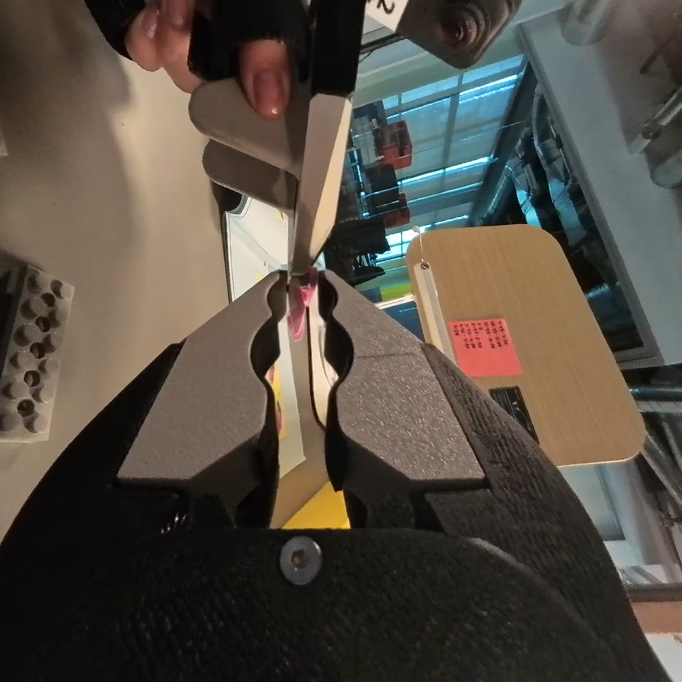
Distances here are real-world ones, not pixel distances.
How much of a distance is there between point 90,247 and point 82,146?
0.141 ft

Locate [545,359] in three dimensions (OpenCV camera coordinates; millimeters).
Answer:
(260, 18, 509)

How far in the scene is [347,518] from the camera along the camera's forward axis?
0.831 feet

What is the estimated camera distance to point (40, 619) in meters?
0.045

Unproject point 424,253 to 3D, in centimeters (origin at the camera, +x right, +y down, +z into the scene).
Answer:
(11.9, -13.4, 54.6)

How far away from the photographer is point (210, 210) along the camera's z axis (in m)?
0.237

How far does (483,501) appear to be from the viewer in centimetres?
6.7

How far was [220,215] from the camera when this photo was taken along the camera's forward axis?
25.1 centimetres

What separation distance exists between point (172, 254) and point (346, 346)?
13.4 centimetres

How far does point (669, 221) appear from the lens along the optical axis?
267.7 centimetres

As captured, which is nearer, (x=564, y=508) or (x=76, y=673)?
(x=76, y=673)

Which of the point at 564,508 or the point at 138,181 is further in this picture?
the point at 138,181

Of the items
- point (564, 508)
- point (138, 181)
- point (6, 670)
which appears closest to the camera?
point (6, 670)

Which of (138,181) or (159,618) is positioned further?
(138,181)

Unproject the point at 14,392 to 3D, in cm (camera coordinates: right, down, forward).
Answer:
(-8.5, 1.3, 8.8)

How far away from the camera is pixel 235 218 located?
27.4 cm

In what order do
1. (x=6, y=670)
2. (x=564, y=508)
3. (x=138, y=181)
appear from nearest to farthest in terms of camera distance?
1. (x=6, y=670)
2. (x=564, y=508)
3. (x=138, y=181)

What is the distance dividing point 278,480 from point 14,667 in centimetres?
24.7

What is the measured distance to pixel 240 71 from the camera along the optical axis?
0.119 meters

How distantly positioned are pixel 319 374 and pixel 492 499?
1.362 ft

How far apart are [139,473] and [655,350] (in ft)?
10.705

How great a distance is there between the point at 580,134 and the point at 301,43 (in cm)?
360.6

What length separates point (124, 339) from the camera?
14.0 centimetres
